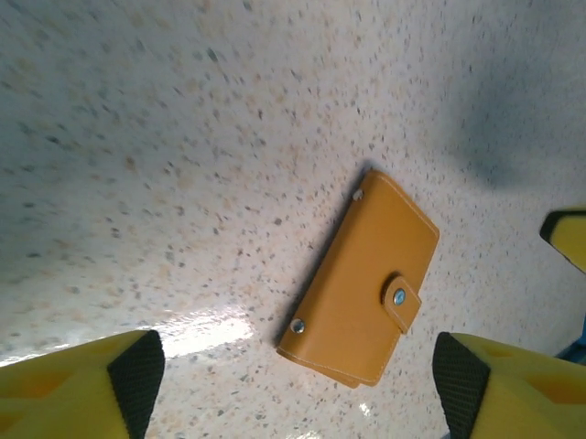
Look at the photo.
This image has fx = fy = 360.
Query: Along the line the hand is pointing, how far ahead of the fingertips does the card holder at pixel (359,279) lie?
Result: 0.083m.
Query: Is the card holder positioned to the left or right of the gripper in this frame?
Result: Right.
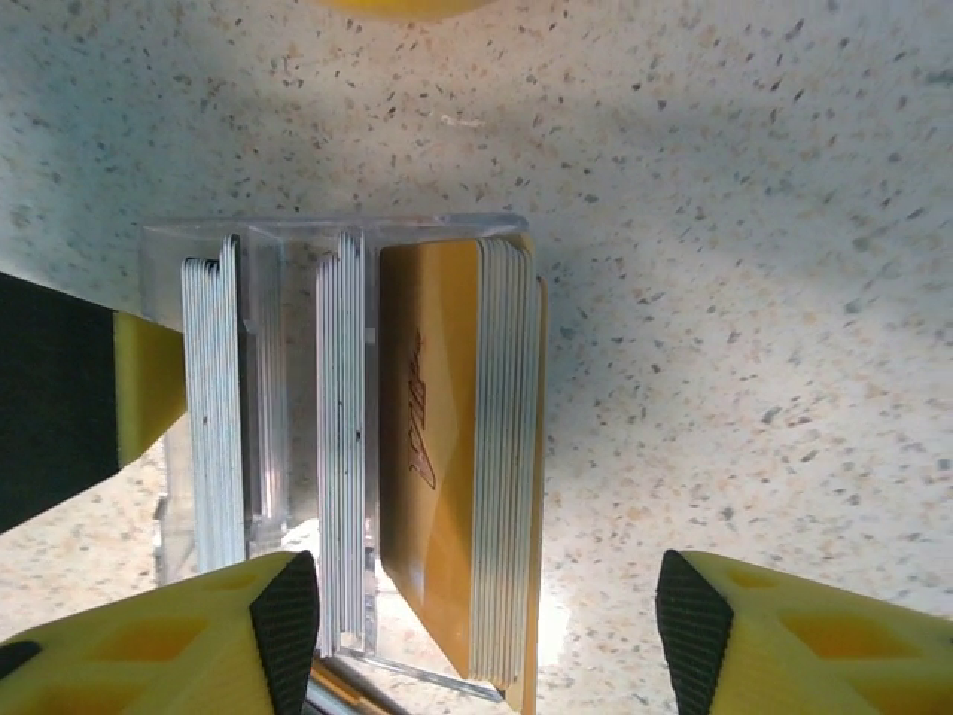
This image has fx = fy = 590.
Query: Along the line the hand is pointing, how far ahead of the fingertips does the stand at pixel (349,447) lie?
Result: 0.034m.
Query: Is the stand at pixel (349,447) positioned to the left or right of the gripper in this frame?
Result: Left.
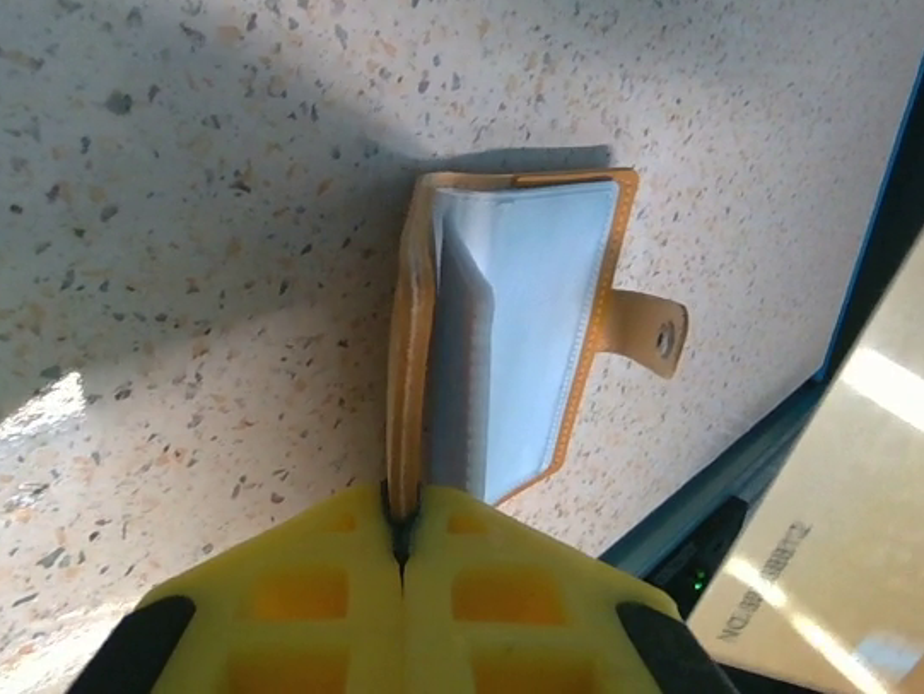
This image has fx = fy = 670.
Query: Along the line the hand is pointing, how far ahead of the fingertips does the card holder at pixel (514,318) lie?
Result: 0.083m.
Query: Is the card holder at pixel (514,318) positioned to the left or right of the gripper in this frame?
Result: Right.
